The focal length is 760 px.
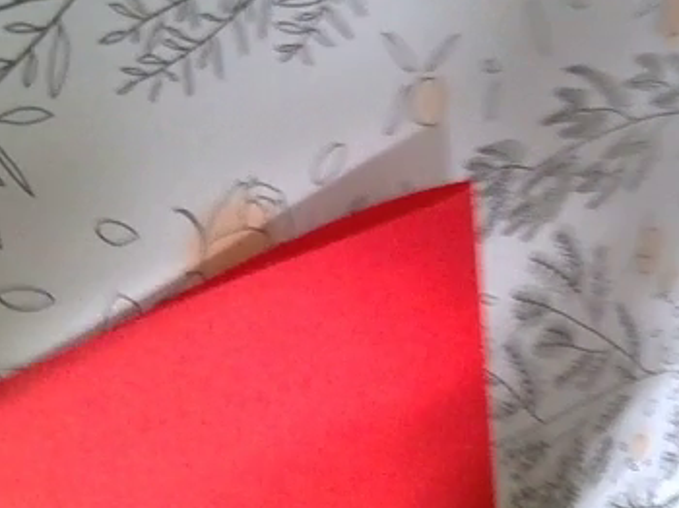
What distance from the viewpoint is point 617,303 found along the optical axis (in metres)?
0.207

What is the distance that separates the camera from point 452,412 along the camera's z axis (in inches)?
6.55

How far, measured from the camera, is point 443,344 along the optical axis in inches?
6.27

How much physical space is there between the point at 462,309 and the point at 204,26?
0.079 meters

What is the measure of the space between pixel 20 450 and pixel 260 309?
0.141 ft

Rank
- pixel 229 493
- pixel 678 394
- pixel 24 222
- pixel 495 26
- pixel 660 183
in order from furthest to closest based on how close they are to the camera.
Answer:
pixel 678 394 > pixel 660 183 > pixel 495 26 > pixel 229 493 > pixel 24 222

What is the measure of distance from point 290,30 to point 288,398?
0.206 feet

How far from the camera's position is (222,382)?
127 mm

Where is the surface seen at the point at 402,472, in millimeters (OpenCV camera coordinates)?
(14, 47, 160)

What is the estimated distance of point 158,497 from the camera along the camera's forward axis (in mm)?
124

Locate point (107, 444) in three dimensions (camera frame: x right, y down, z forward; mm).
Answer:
(-36, 30, 117)

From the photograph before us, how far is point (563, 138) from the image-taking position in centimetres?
17.6

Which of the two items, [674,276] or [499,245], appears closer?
[499,245]

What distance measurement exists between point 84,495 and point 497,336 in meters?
0.099

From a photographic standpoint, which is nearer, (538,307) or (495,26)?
(495,26)

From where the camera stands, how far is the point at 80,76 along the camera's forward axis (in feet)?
0.348

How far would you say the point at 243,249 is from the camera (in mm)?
127
